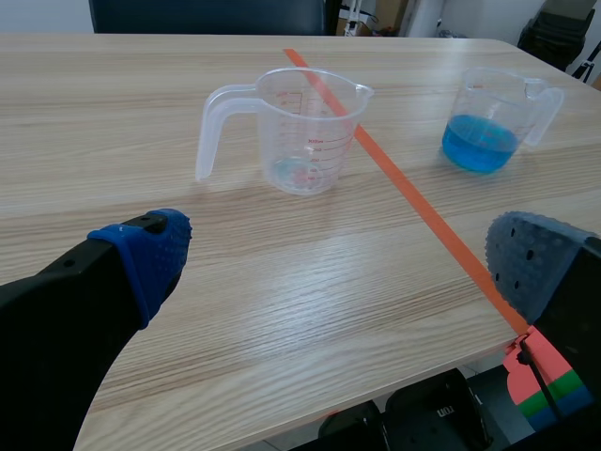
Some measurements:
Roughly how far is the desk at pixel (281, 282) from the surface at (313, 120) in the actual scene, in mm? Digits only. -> 121
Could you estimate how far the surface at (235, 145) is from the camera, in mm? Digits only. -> 387
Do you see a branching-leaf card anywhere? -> no
